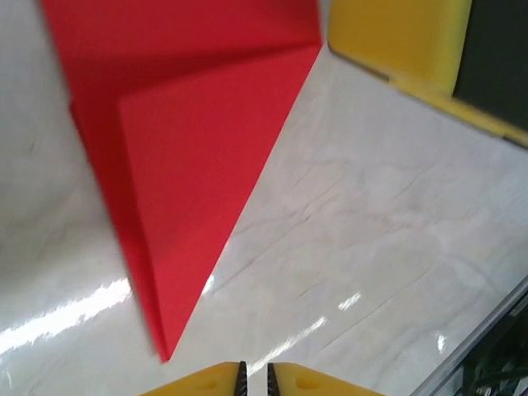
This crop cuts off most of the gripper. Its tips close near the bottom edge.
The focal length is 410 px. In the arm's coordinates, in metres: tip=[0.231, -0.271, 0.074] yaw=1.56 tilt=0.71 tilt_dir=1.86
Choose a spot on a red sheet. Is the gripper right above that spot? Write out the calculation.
Red sheet: at (187, 71)
Where the gripper would land: (145, 299)
Offset right in the picture ≈ 0.019 m
Offset up in the picture ≈ 0.073 m
Picture right, in the arm's axes = (cos(yaw), sin(yaw)) = (cos(1.56), sin(1.56)) = (0.011, 1.000)
Picture up, in the arm's axes = (-sin(yaw), cos(yaw)) = (-1.000, 0.011)
Move = offset right × picture right + offset up × picture up = 0.019 × (0.011, 1.000) + 0.073 × (-1.000, 0.011) = (-0.073, 0.020) m
New position = tip + move = (0.231, -0.271) + (-0.073, 0.020) = (0.158, -0.251) m
Length of the move = √((-0.073)² + 0.020²) = 0.076 m
Lined up (within 0.02 m)? 0.076 ≥ 0.02, so no
